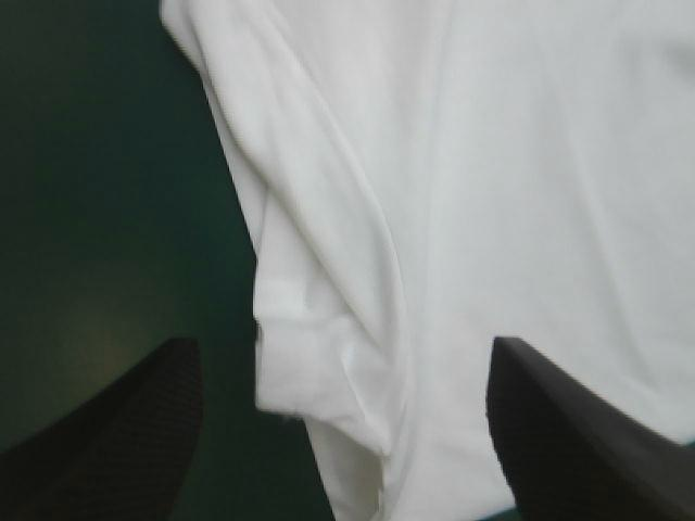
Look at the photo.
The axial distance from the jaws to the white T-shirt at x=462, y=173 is 15 cm.
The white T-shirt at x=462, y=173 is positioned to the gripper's right.
